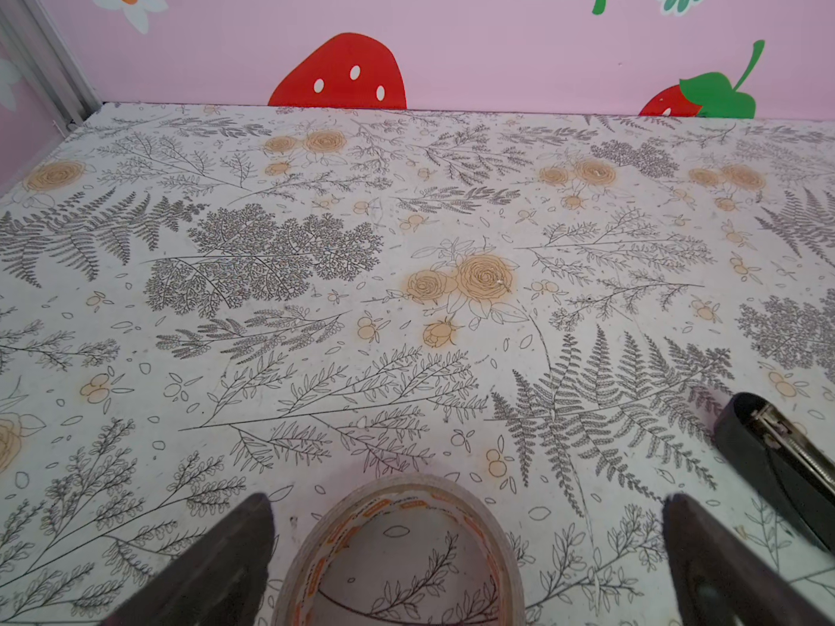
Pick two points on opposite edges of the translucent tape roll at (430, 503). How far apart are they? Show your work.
Real size ≈ 8.3 cm
Edge pixels: (299, 550), (511, 550)
Size in pixels = 511 - 299 = 212 px
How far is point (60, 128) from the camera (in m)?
0.43
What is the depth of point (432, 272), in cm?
28.8
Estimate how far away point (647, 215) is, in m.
0.34
